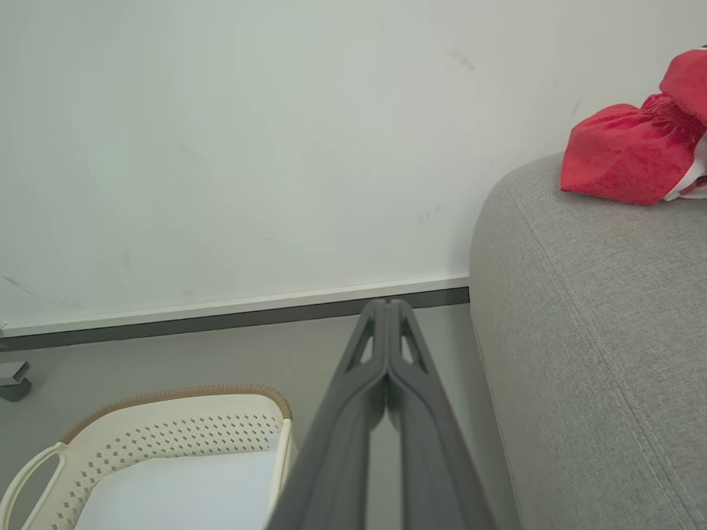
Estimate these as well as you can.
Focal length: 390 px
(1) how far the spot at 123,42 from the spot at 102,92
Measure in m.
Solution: About 0.082m apart.
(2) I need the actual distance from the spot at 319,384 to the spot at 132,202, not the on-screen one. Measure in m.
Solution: 0.437m or so.
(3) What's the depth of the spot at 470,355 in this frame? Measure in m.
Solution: Around 0.645m.
